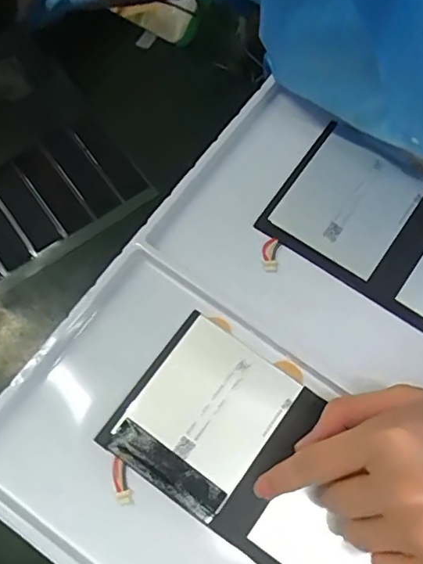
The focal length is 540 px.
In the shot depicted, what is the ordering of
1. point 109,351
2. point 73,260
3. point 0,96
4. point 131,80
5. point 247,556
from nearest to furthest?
point 247,556, point 109,351, point 73,260, point 0,96, point 131,80

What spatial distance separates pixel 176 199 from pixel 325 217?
93 millimetres

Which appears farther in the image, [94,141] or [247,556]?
[94,141]

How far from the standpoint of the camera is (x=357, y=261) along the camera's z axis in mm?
326

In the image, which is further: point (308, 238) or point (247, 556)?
point (308, 238)

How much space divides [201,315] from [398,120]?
155 millimetres

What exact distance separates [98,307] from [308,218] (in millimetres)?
138

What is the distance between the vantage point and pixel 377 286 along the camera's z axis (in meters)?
0.32

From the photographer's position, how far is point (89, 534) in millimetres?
280

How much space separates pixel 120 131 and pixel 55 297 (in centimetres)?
18.9

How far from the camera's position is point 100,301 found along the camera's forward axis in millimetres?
314

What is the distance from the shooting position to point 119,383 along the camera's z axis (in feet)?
1.00

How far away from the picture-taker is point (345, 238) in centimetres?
33.1

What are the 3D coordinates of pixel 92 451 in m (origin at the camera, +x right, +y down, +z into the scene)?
(-0.064, 0.093, 0.293)

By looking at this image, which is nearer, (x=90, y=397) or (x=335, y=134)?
(x=90, y=397)

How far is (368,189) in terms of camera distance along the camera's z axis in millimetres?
341

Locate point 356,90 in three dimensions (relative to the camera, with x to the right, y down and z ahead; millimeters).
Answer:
(81, -106, 299)

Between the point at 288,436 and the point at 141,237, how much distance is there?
14.4 cm

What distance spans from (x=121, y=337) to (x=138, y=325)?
0.039 feet

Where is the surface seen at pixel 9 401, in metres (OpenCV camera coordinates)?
(-0.108, 0.065, 0.295)

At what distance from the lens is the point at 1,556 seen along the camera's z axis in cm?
28.8

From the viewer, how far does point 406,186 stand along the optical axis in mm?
340

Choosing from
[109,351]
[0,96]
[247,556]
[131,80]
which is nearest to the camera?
[247,556]
